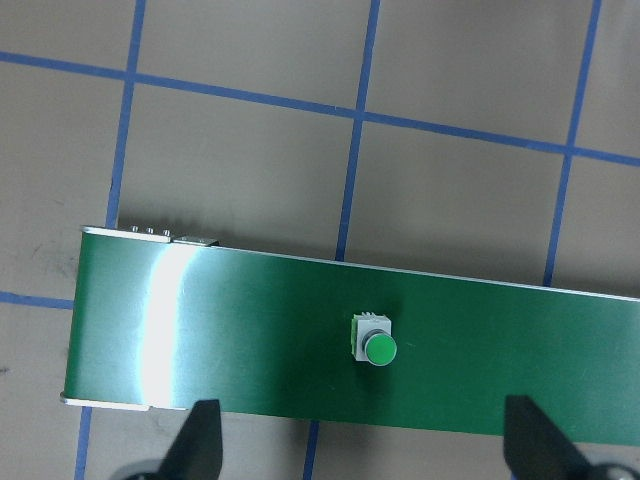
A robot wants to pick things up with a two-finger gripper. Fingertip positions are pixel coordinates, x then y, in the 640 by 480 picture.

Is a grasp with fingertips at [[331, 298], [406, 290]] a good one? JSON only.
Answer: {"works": false, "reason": "misses"}

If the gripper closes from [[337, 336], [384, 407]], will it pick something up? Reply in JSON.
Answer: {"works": false, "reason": "slips"}

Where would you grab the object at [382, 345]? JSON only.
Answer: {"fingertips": [[340, 335], [399, 335]]}

